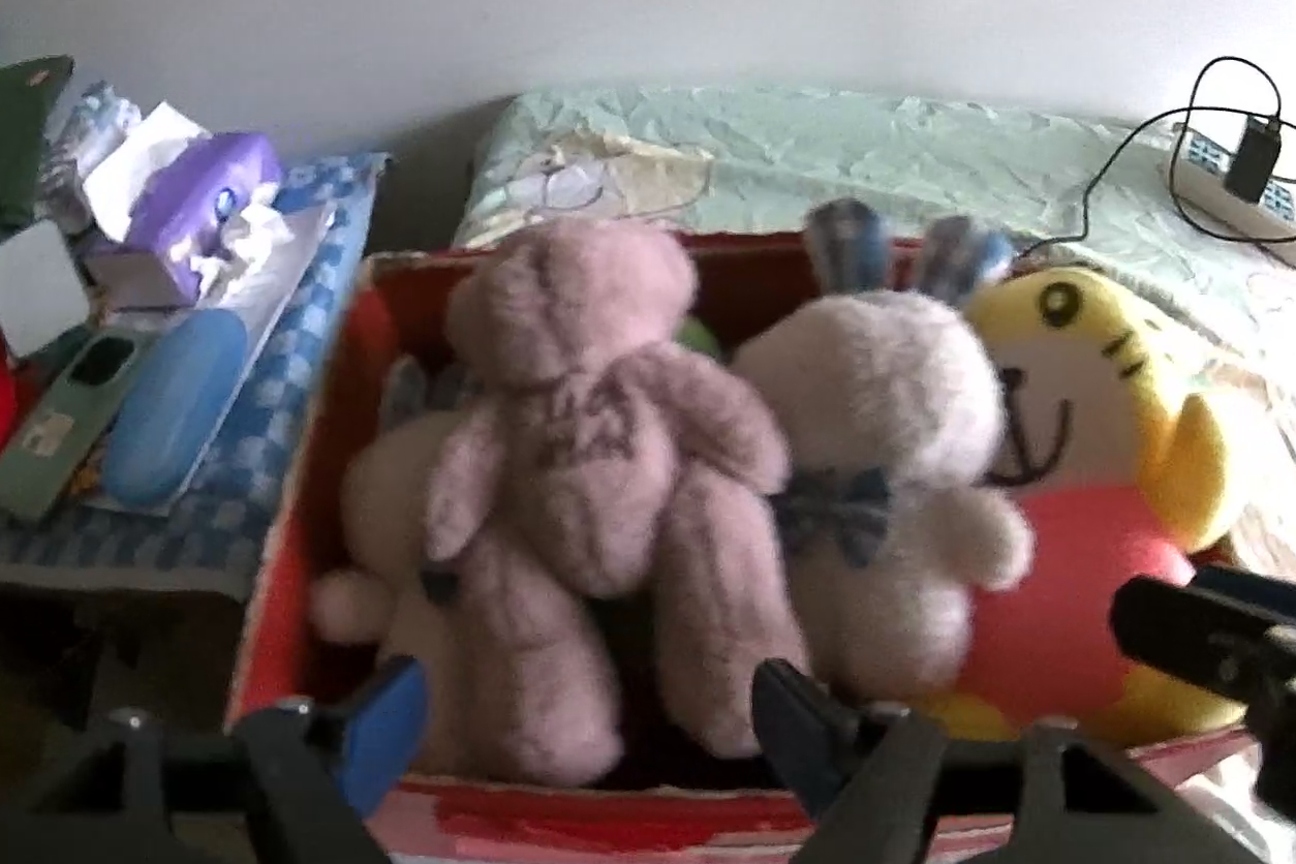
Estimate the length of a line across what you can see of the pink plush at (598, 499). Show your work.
Real span ~ 9.2 cm
Endpoints: (427, 513), (782, 484)
Span in pixels = sqrt((782 - 427)**2 + (513 - 484)**2) = 356 px
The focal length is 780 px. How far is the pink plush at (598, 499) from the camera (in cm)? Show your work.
Depth = focal length * real span / span in pixels = 780 * 9.2 / 356 = 20.2 cm
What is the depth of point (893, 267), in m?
0.245
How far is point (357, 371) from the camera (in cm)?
26.4
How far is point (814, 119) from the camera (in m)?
0.562
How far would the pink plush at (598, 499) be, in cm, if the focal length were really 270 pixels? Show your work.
Depth = focal length * real span / span in pixels = 270 * 9.2 / 356 = 7.0 cm
